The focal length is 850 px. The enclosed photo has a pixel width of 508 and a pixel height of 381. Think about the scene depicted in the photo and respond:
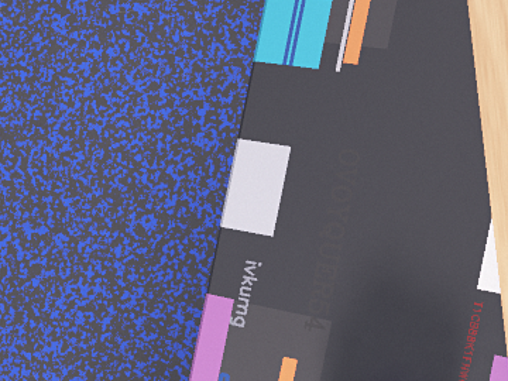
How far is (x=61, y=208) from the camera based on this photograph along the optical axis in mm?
1346

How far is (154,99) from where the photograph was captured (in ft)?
4.382

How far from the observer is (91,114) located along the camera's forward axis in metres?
1.356

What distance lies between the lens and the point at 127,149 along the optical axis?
4.378 ft

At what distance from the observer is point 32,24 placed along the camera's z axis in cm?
140.0

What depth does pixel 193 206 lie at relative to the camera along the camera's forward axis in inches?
51.11

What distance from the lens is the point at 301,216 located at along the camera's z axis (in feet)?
1.667

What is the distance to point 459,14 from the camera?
0.504 meters

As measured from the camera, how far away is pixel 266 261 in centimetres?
50.9
